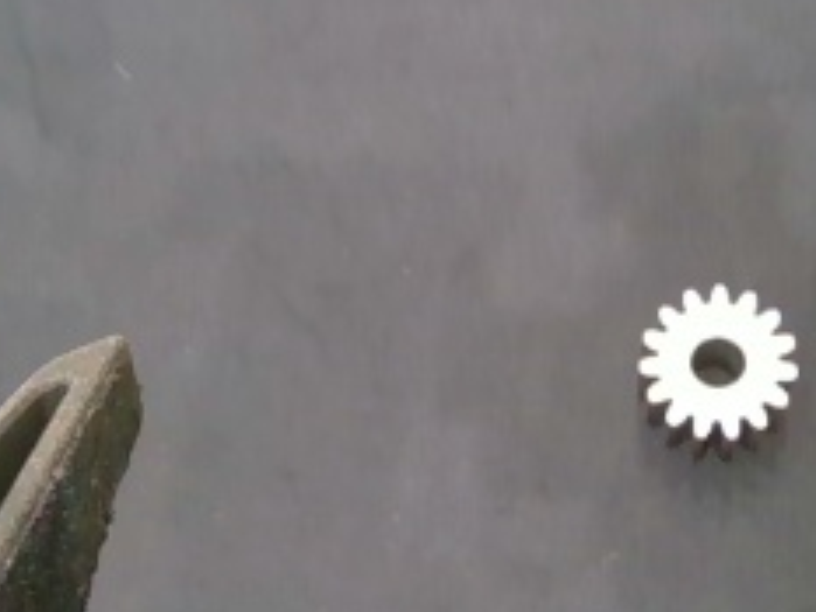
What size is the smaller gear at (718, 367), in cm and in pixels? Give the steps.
Real span ≈ 4.1 cm
Edge pixels: (654, 411), (779, 327)
Span in the image = √((779 - 654)² + (411 - 327)²) = 151 px
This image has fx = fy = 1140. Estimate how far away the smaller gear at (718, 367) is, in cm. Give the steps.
Distance = focal length × real span / span in the image = 1140 × 4.1 / 151 = 31.0 cm
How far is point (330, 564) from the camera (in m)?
0.333
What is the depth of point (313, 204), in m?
0.359
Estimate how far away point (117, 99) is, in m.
0.377
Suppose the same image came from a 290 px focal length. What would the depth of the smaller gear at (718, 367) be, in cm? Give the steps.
Distance = focal length × real span / span in the image = 290 × 4.1 / 151 = 7.9 cm
